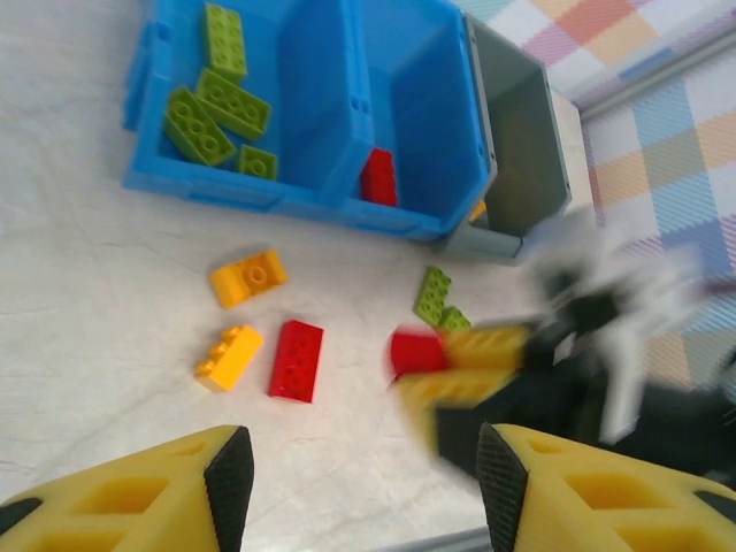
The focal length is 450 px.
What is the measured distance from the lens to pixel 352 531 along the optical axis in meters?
0.388

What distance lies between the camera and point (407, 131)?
516 millimetres

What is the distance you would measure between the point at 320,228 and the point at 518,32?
0.553 meters

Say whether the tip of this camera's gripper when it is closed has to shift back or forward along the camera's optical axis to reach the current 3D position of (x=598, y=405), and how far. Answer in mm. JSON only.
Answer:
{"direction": "forward", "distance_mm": 92}

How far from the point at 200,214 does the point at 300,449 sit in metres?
0.212

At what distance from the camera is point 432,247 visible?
1.605 ft

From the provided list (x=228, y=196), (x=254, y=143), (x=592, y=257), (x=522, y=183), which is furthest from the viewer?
(x=522, y=183)

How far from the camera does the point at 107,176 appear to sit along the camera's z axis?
334mm

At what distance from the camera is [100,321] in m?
0.310

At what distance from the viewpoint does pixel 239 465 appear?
85 mm

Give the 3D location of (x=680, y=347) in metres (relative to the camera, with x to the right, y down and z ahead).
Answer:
(0.532, 0.117, 0.745)

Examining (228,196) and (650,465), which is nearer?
(650,465)

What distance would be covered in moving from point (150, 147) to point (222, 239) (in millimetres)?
106

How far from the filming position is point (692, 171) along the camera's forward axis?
773 mm

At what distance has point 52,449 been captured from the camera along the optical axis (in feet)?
0.913

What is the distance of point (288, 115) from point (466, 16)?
0.739 ft

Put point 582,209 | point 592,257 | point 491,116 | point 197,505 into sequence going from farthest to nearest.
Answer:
point 582,209
point 491,116
point 592,257
point 197,505

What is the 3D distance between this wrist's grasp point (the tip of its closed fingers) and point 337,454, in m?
0.328

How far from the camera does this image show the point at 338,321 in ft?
1.411

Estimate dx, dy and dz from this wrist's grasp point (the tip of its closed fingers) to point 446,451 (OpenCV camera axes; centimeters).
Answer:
(4.0, 4.7, 12.0)

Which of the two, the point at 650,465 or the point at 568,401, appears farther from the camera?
the point at 568,401

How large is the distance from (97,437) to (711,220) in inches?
35.42

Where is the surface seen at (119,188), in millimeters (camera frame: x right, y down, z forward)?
(-182, -67, 337)

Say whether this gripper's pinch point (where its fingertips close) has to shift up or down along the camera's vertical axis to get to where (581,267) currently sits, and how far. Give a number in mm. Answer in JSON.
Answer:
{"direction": "up", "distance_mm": 39}

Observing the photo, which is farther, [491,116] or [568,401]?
[491,116]

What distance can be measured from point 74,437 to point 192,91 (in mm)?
285

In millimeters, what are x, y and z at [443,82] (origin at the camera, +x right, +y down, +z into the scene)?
(87, -208, 478)
